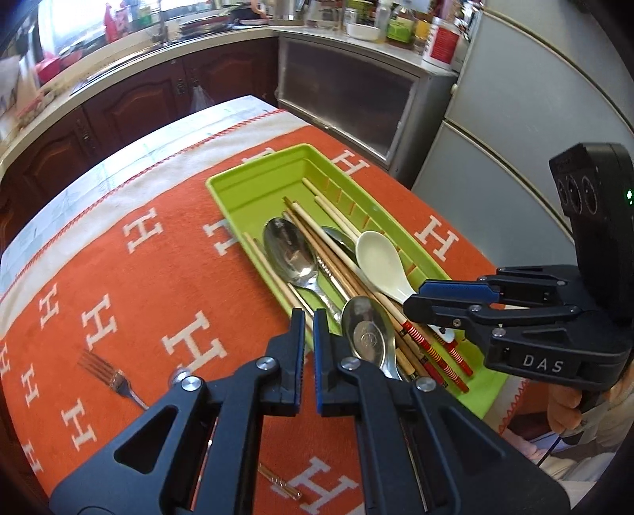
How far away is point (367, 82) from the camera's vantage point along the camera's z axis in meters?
0.572

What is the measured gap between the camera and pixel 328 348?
0.088 m

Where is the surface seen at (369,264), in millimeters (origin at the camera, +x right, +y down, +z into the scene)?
(48, 12, 194)

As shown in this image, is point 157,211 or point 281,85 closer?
point 157,211

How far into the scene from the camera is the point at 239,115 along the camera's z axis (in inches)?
14.95

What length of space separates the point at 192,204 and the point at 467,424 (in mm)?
291

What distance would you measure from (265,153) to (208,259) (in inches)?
6.75

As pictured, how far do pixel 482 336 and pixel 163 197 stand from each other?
32.5cm

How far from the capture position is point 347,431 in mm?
145

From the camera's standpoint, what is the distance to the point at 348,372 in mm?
73

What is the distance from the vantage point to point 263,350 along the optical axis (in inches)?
6.97

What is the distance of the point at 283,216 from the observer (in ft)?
0.785

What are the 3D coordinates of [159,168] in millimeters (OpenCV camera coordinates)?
(-212, -113, 283)

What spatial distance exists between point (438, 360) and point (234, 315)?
0.176m

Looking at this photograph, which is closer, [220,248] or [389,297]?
[389,297]

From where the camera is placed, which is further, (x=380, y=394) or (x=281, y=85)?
(x=281, y=85)

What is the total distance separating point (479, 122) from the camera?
415 mm
